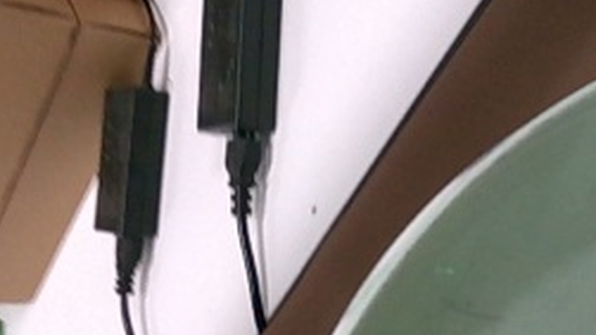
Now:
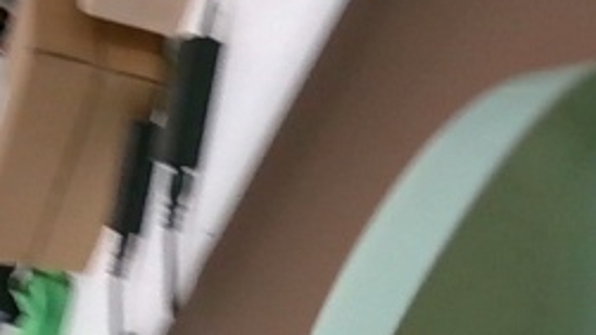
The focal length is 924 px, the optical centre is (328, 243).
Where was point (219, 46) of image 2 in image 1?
out of view
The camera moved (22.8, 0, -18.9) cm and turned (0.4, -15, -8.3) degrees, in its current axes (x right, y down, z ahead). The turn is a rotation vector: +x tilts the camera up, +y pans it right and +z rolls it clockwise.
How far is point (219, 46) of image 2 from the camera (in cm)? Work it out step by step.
Match in image 1: out of view, so can't triangulate
Depth ≈ 73.0 cm
